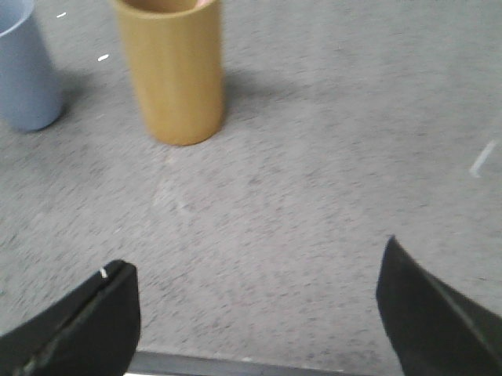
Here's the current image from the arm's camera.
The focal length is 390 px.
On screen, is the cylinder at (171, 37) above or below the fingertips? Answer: Above
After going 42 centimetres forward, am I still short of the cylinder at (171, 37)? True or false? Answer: False
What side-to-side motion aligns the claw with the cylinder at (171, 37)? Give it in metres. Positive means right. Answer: -0.058
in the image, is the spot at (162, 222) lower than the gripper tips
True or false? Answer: False
